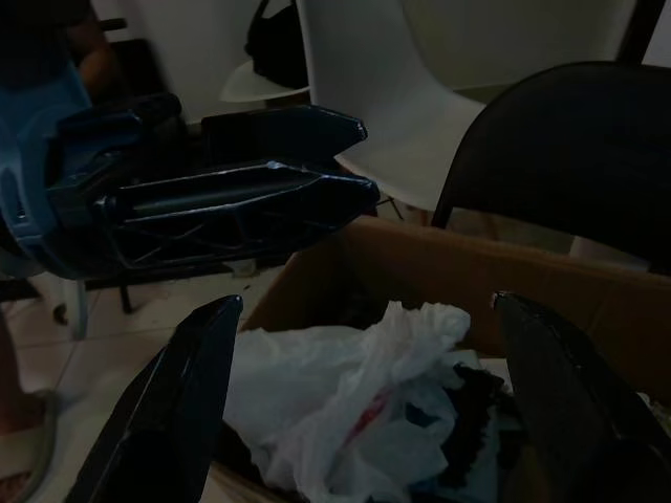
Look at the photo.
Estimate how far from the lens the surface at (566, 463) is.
7.4 cm
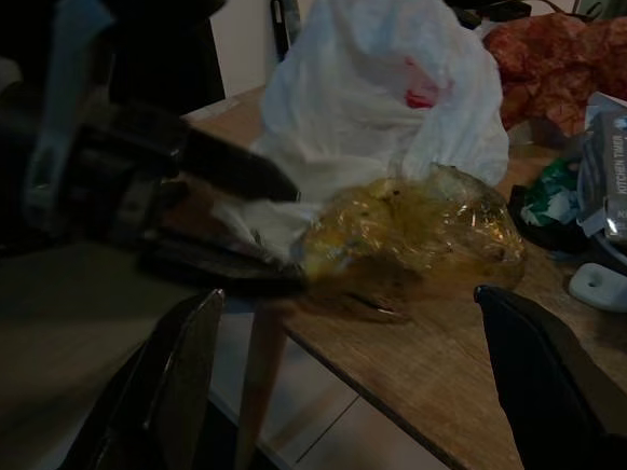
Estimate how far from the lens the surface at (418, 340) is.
21.6 cm
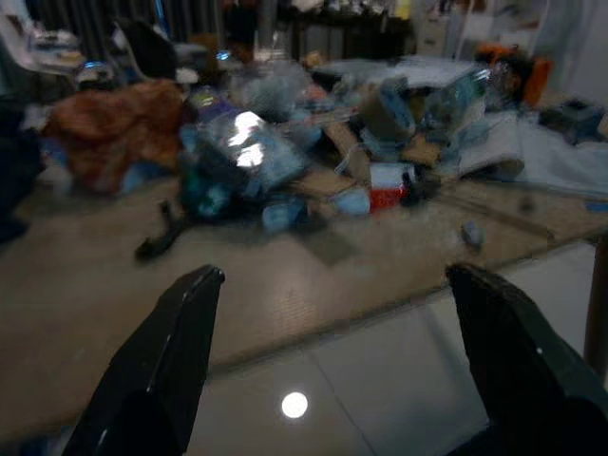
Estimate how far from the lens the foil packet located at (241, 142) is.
37.2 cm
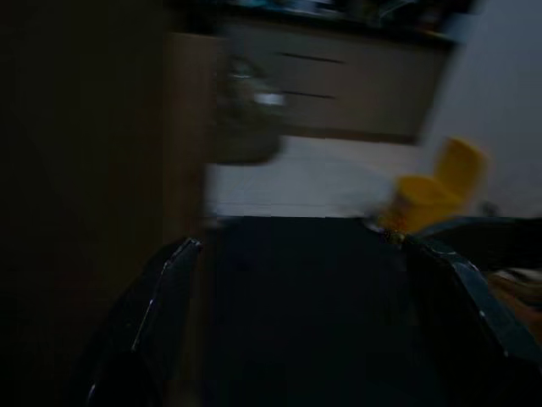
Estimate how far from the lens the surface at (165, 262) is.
8.8 cm
